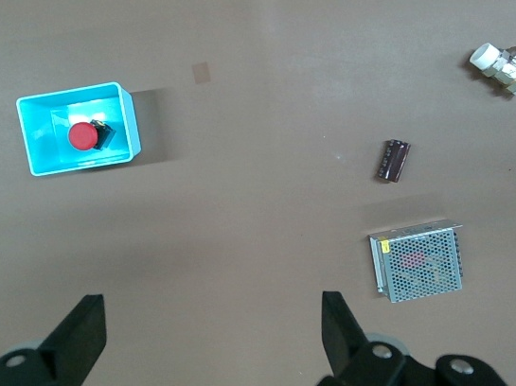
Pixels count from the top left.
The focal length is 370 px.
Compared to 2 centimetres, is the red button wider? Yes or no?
Yes.
